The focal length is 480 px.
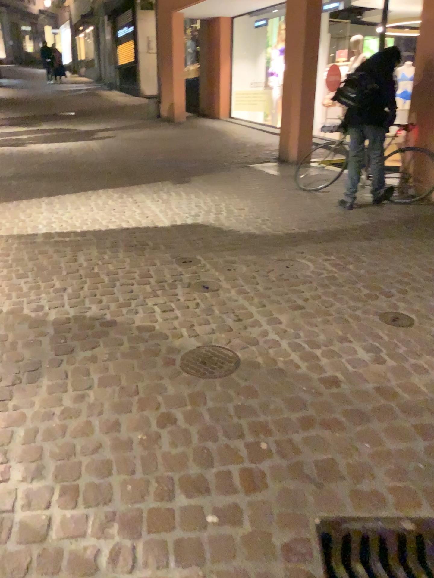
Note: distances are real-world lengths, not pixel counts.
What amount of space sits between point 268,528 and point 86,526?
1.85ft

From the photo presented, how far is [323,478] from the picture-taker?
1.67m

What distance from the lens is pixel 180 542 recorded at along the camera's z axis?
1.44 metres

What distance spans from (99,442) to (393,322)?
1730 mm

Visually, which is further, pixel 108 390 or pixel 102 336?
pixel 102 336

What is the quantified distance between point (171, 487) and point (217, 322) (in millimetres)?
1167

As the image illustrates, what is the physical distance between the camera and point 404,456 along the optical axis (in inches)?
69.7

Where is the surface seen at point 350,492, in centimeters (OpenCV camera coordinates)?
(45, 71, 162)

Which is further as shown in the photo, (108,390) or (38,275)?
(38,275)

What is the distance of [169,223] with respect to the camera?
437 centimetres

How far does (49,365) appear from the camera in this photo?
7.27ft

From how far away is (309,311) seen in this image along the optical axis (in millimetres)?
2814

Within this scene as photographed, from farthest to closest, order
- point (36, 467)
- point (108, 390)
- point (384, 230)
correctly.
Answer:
point (384, 230)
point (108, 390)
point (36, 467)

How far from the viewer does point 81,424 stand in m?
1.87

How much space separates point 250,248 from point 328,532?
254 cm

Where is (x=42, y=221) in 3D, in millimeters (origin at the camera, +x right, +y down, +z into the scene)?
(-1555, -552, 4312)

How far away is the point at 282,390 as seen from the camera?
6.96 feet

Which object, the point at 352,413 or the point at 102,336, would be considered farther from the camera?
the point at 102,336

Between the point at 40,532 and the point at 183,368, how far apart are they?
3.17 ft

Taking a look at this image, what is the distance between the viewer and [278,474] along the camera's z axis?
1682 mm

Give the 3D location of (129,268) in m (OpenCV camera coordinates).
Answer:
(-0.61, -0.10, 3.36)

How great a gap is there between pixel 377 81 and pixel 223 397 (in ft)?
12.3

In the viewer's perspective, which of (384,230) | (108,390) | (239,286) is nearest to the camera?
(108,390)
